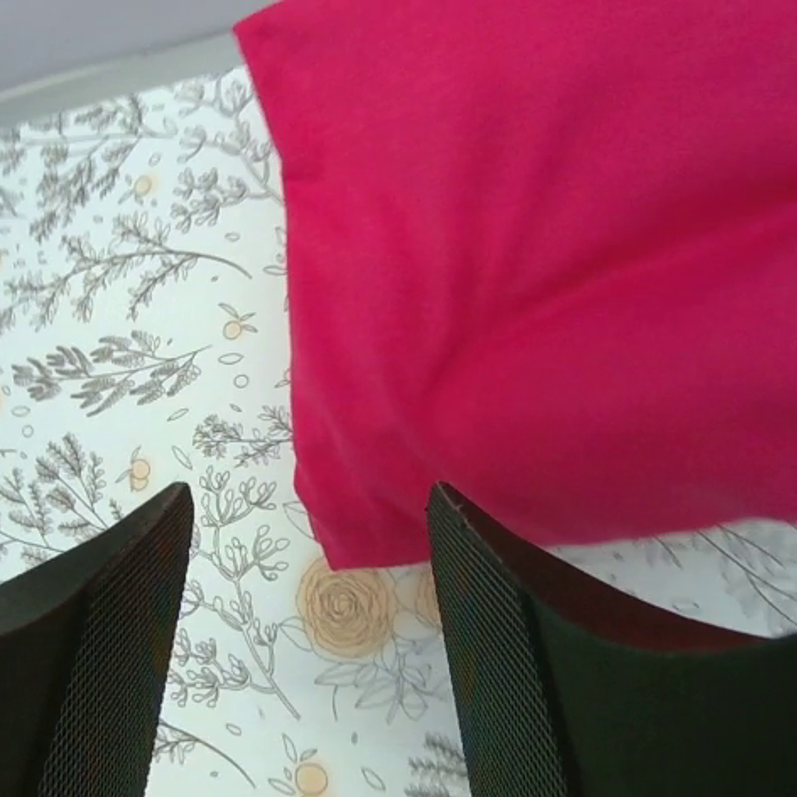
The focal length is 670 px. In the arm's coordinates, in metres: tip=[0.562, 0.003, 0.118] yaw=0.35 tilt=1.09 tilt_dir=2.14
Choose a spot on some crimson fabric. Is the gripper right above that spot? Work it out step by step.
Crimson fabric: pixel (571, 211)
Going straight down, the gripper lands at: (390, 507)
Offset right in the picture: about 0.059 m
Offset up in the picture: about 0.079 m
Picture right, in the arm's axes = (cos(yaw), sin(yaw)) = (cos(0.35), sin(0.35)) = (0.939, 0.343)
Picture up, in the arm's axes = (-sin(yaw), cos(yaw)) = (-0.343, 0.939)
Move = offset right * picture right + offset up * picture up = 0.059 * (0.939, 0.343) + 0.079 * (-0.343, 0.939) = (0.028, 0.094) m
Goal = tip + move = (0.562, 0.003) + (0.028, 0.094) = (0.590, 0.097) m
Distance to move = sqrt(0.028^2 + 0.094^2) = 0.098 m
Lined up (within 0.02 m)? 0.098 >= 0.02, so no
